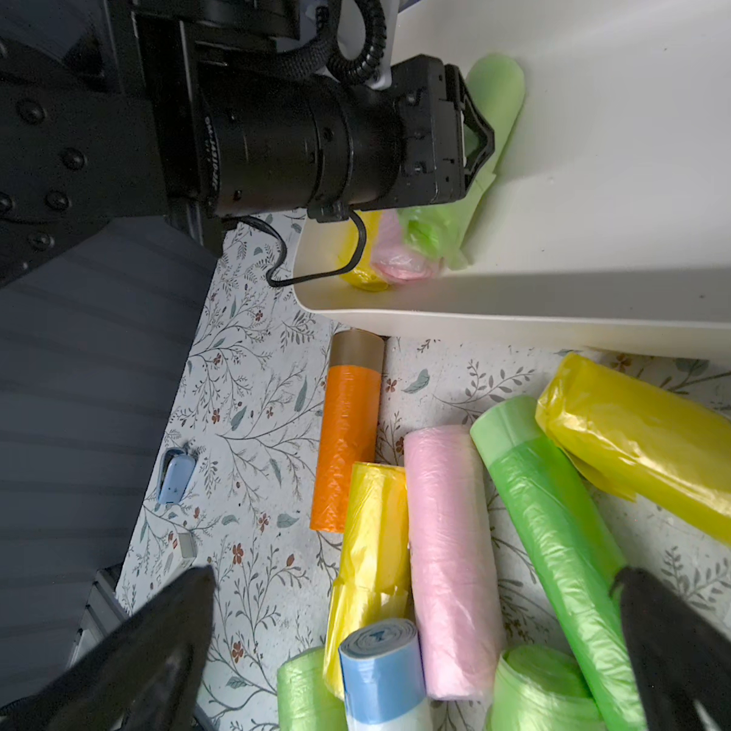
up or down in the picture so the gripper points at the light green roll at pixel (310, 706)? down
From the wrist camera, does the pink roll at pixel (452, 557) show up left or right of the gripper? right
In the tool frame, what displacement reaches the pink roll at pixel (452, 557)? Right: 0.7 inches; down: 4.2 inches; forward: 3.8 inches.
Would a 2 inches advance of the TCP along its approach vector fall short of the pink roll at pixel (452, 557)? Yes.
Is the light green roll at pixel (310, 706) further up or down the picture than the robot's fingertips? Down.
